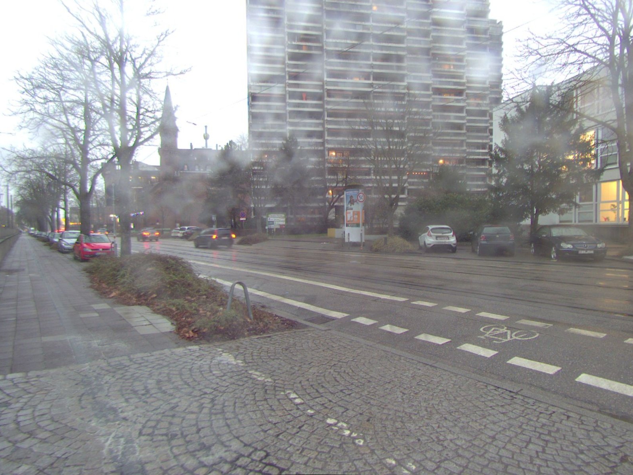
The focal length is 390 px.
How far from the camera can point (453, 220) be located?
88.2ft

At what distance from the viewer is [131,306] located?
25.0ft

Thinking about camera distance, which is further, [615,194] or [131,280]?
[615,194]

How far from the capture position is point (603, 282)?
30.8ft

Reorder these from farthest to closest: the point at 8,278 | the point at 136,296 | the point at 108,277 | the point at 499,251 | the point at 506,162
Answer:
the point at 506,162 > the point at 499,251 > the point at 8,278 > the point at 108,277 > the point at 136,296

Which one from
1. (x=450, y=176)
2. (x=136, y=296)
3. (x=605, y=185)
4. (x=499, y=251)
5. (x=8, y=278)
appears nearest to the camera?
(x=136, y=296)

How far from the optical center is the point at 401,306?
24.0 ft

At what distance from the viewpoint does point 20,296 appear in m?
8.27

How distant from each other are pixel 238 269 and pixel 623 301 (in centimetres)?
1057

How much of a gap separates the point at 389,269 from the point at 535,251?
32.6 ft

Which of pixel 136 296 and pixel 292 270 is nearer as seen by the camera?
pixel 136 296

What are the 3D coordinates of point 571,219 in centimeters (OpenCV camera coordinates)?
(1945, -128, 2969)

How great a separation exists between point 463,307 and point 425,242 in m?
14.6

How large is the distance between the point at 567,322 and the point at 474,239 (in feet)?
43.9

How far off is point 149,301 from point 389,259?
10193 mm

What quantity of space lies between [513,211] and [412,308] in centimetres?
1957

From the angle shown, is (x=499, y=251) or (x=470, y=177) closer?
(x=499, y=251)

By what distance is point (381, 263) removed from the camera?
46.6 ft

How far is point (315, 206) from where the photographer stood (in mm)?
61827

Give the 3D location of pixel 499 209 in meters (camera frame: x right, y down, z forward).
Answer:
(10.96, -1.64, 23.40)

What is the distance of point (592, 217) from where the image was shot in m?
28.1

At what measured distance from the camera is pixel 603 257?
14984 mm

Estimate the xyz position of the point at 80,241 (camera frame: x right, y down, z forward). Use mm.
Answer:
(-12244, 213, 20165)
